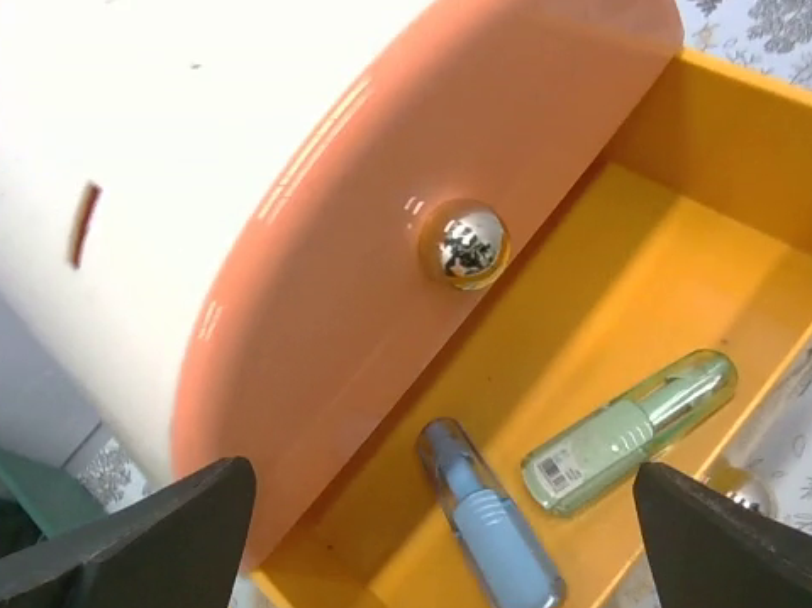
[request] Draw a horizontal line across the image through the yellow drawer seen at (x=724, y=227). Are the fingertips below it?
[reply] Yes.
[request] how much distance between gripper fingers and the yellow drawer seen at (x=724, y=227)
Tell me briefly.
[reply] Looks like 18 cm.
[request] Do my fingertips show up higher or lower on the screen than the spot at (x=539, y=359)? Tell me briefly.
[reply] In the photo, the fingertips appear lower than the spot at (x=539, y=359).
